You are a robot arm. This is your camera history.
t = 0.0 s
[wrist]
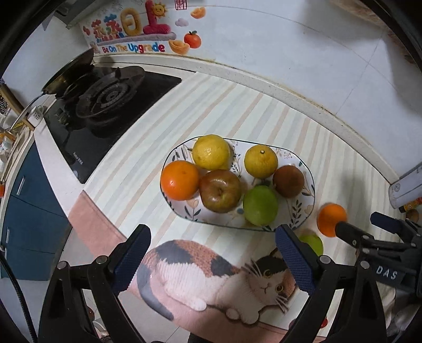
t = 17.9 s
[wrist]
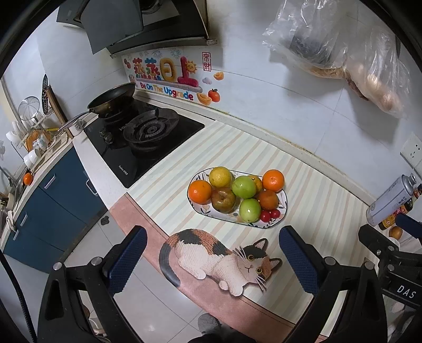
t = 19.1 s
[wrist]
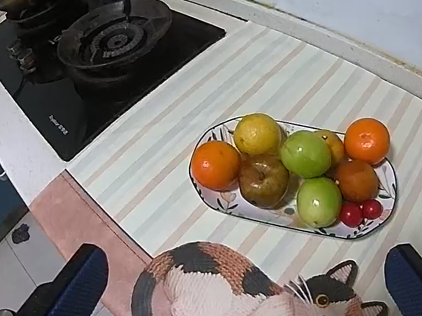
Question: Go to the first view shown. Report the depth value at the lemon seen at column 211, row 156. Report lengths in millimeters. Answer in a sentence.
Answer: It's roughly 247 mm from the lens.

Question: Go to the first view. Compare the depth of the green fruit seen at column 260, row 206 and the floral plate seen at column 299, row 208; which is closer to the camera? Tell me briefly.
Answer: Going with the green fruit.

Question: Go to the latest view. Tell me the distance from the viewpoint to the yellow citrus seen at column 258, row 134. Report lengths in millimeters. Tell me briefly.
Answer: About 435 mm from the camera.

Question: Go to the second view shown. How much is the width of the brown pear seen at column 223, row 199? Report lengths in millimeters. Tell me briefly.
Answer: 60 mm or so.

